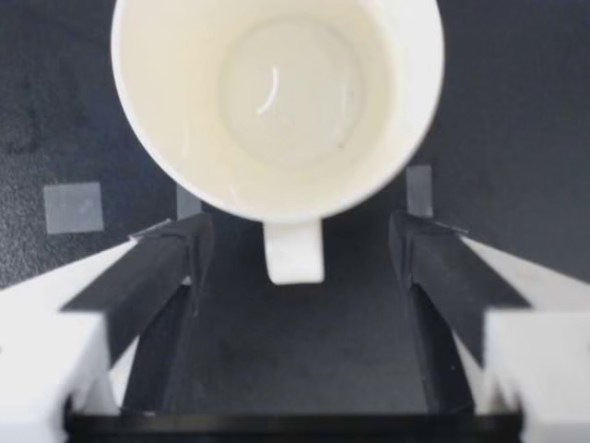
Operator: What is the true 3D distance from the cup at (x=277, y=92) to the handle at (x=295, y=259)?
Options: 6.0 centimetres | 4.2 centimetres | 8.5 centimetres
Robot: 8.5 centimetres
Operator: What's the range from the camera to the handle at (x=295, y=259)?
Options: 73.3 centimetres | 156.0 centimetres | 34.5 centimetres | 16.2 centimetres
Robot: 16.2 centimetres
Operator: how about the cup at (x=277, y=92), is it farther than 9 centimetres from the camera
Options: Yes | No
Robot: Yes
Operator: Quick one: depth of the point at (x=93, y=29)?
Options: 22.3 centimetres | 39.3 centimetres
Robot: 22.3 centimetres
